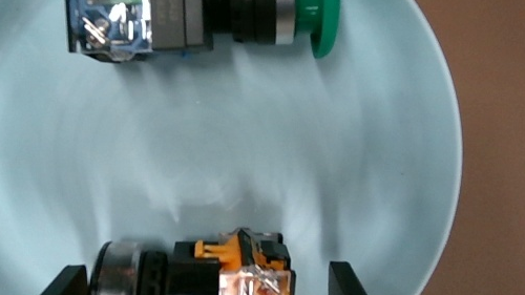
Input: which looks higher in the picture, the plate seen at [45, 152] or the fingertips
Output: the plate seen at [45, 152]
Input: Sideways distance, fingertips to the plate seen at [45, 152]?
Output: 2.4 in to the left
